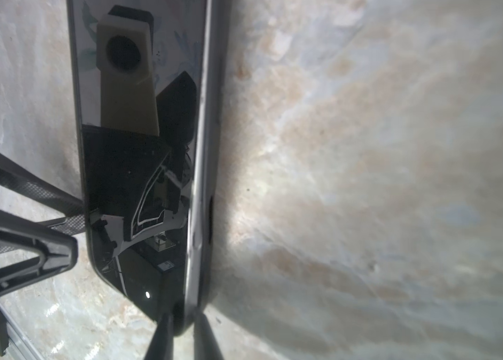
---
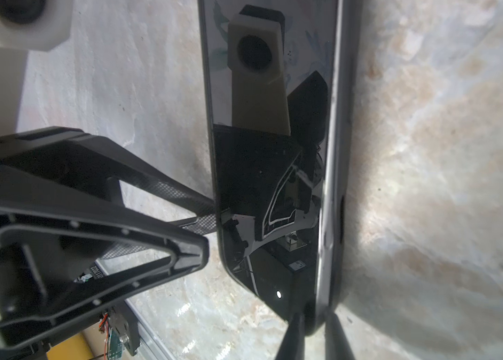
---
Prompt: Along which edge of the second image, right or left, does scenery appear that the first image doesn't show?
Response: left

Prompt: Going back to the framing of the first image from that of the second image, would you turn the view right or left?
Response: right

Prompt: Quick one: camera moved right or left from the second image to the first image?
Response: right

